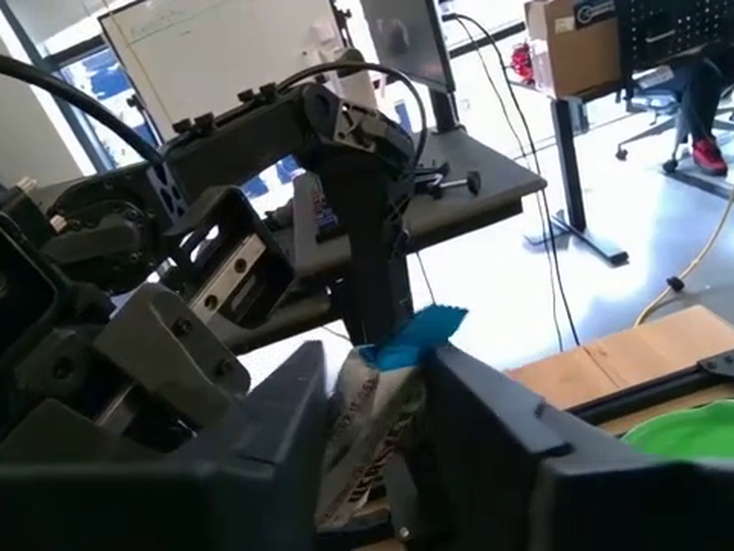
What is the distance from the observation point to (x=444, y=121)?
4.295 ft

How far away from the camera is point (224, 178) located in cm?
29.8

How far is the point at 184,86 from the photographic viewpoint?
304.8 cm

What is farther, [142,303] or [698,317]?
[698,317]

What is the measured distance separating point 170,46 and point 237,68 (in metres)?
0.420

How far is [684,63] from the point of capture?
6.926 feet

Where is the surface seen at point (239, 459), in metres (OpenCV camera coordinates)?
(-0.015, 0.021, 0.056)

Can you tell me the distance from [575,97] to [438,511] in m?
2.117

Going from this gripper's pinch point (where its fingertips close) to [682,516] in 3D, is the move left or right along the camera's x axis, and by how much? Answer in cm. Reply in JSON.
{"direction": "right", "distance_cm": 2.1}

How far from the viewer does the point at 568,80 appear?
2167 millimetres

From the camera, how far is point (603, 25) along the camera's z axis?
80.20 inches

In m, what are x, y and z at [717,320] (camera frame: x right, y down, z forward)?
(0.449, 0.058, 0.660)

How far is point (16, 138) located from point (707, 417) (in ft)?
11.268

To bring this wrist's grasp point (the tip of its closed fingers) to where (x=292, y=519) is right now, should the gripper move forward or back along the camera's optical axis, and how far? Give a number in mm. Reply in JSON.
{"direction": "back", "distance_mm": 46}

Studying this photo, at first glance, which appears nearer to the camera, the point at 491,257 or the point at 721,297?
the point at 721,297

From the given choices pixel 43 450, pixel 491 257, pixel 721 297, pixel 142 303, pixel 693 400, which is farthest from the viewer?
pixel 491 257

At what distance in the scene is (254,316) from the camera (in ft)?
0.726

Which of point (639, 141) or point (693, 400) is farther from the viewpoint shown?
point (639, 141)

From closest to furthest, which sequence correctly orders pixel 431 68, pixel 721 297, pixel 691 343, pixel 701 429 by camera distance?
pixel 701 429, pixel 691 343, pixel 431 68, pixel 721 297

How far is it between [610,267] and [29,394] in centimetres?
253.8

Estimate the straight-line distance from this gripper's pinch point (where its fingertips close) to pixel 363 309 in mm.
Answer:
350

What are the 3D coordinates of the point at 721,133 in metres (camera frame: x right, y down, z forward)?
(2.032, -0.815, 2.962)

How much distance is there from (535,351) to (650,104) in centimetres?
202.0

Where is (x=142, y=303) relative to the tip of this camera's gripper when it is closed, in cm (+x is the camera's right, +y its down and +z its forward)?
(-7.5, -1.0, 4.3)

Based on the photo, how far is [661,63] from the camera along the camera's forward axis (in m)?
2.046

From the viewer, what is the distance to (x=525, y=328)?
7.148 feet
